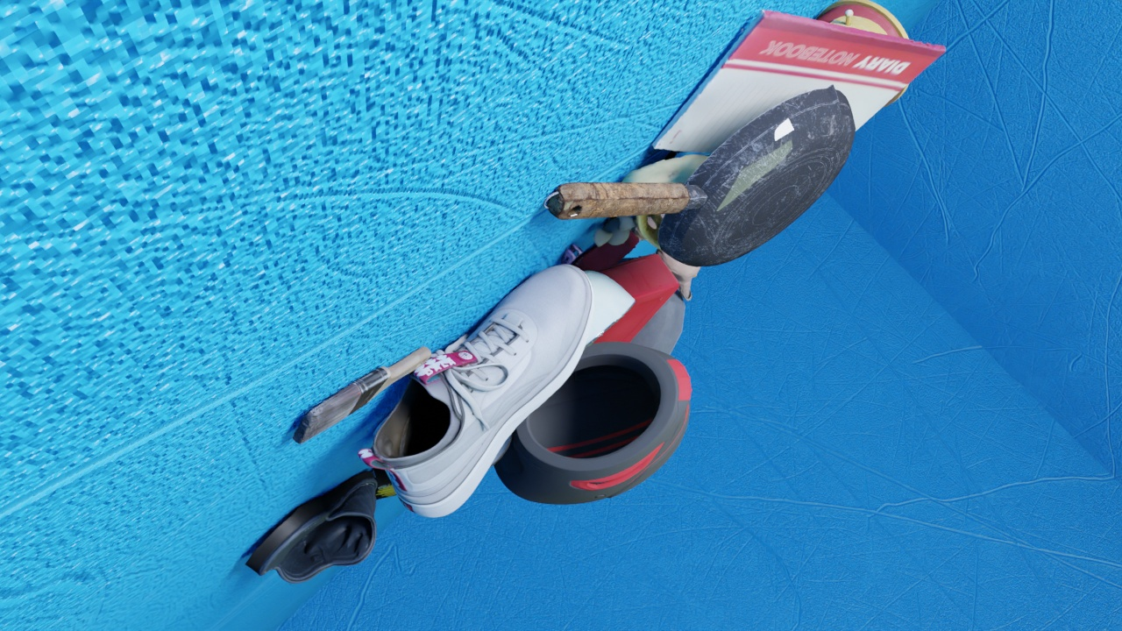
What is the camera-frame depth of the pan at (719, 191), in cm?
65.7
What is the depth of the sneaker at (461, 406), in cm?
69.7
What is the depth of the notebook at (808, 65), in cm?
67.8
